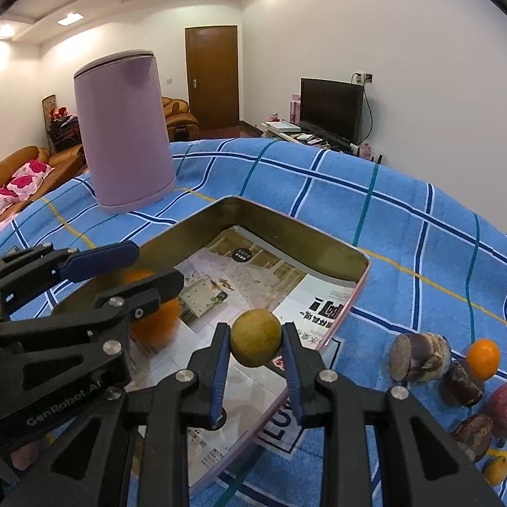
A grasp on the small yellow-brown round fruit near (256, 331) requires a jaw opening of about 2.4 cm.
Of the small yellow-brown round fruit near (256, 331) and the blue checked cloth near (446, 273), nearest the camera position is the small yellow-brown round fruit.
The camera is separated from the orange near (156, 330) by 14.1 cm.
